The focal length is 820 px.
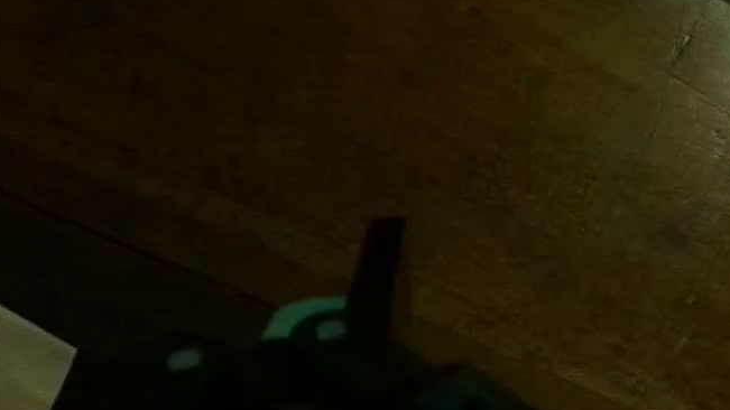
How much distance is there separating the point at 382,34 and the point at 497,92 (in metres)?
0.085

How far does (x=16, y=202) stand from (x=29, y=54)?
0.105m

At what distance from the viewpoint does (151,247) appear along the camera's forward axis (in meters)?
0.605

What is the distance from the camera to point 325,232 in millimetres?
587

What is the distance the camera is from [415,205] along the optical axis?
1.880ft

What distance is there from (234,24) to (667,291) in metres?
0.351

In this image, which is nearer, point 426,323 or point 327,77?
point 327,77

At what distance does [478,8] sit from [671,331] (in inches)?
10.60

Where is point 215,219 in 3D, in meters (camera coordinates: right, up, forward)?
(-0.101, -0.009, 0.593)

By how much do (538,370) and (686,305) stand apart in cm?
11.7

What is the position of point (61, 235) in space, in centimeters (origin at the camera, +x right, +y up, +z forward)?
(-20.8, -2.0, 61.1)

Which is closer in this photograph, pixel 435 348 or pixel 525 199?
pixel 525 199

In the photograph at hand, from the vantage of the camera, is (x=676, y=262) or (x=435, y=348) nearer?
(x=676, y=262)

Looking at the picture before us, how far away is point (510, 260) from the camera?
57.6cm

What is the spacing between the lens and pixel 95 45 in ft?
1.860

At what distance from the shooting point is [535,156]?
0.551 meters

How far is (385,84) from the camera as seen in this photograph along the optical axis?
0.549m

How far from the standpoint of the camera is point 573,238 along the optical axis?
1.853 ft

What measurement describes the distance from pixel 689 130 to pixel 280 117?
276mm

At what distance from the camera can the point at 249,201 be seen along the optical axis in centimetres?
58.7

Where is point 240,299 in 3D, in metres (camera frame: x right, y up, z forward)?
(-0.086, -0.066, 0.608)
